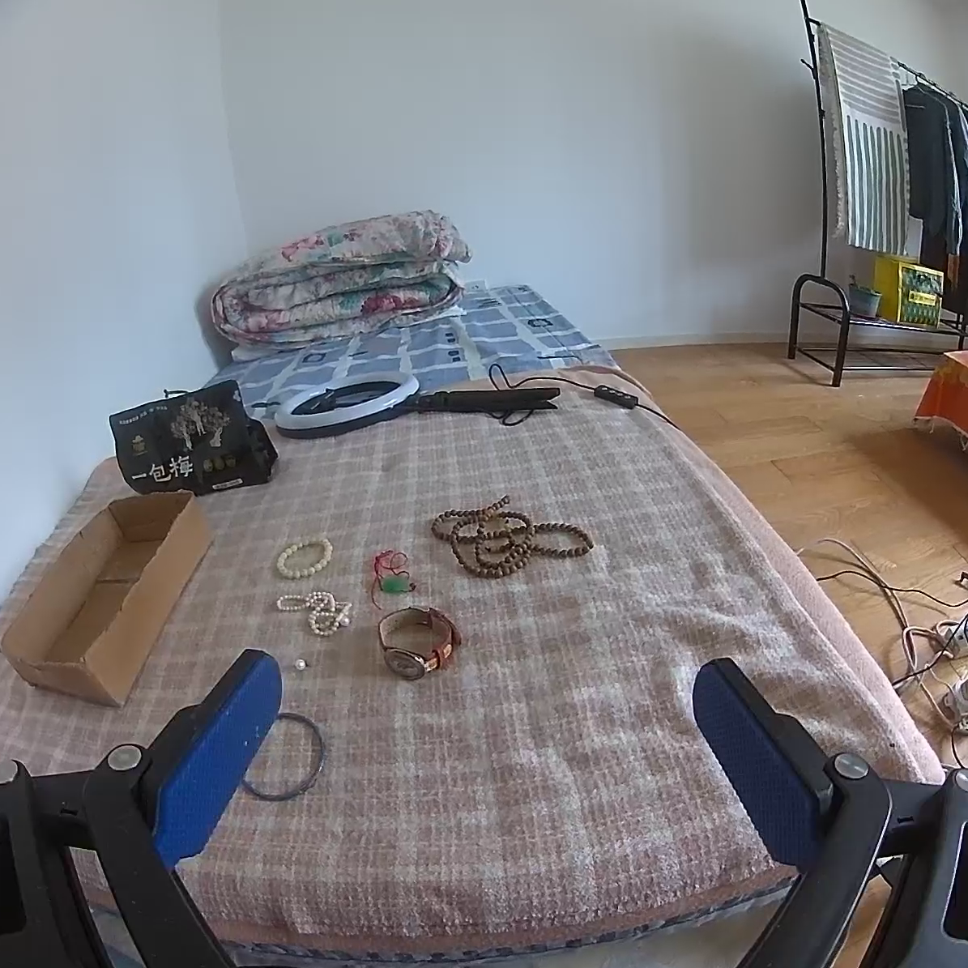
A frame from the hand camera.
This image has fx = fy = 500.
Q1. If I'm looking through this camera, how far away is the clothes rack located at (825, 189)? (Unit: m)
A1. 1.206m

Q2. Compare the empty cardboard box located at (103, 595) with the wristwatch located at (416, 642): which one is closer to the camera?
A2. The wristwatch

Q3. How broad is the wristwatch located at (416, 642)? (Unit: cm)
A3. 6.0cm

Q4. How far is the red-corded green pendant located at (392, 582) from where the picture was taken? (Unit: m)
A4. 0.439m

